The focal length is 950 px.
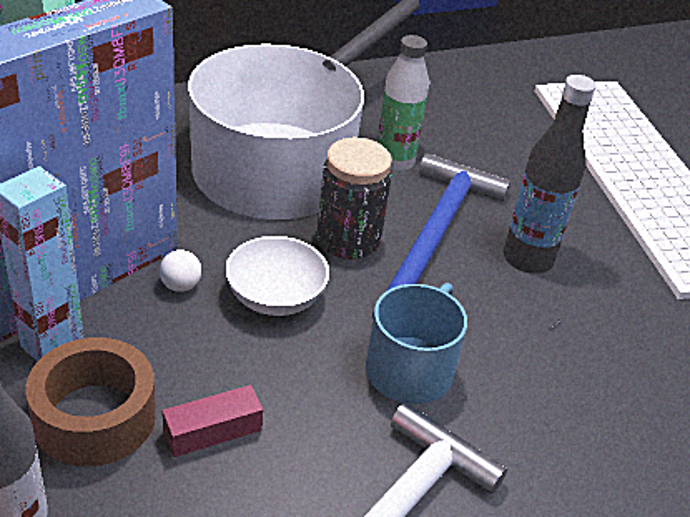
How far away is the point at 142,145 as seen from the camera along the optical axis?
0.916 metres

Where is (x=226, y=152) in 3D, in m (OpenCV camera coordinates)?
(-0.129, -0.117, 1.047)

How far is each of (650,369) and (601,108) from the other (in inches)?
18.74

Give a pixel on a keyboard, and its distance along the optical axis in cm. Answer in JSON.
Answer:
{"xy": [662, 200], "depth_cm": 117.3}

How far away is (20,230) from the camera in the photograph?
2.597ft

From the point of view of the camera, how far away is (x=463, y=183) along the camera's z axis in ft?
3.756

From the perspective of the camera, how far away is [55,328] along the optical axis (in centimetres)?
88.5

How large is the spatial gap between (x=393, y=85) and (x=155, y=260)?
1.132 feet

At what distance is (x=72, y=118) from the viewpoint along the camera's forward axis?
836 mm

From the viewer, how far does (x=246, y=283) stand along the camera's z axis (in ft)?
3.291

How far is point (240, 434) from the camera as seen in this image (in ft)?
2.821

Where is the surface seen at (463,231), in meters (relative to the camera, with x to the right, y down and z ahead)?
(0.139, -0.031, 1.115)

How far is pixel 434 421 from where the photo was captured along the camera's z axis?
866 millimetres
